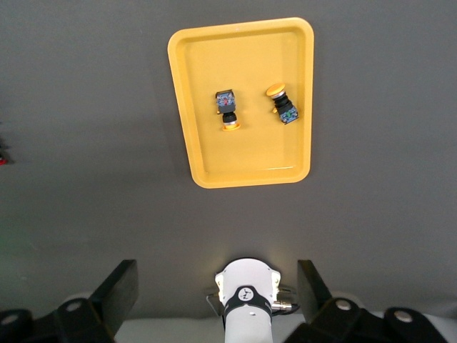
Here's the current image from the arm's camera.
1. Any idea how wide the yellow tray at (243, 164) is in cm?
Approximately 26.7 cm.
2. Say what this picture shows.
The picture shows a robot's view of a yellow tray containing two small figures on a grey surface, with black gripper parts and a white device along the bottom edge.
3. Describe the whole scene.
A yellow tray with rounded corners sits on a plain grey surface, with two small toy-like figures lying in it. The figures have dark bodies with yellow and blue parts. At the bottom of the view are two black gripper parts at the sides and a white, rounded device with a black band between them.
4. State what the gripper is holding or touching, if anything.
The gripper does not appear to be holding or touching anything.
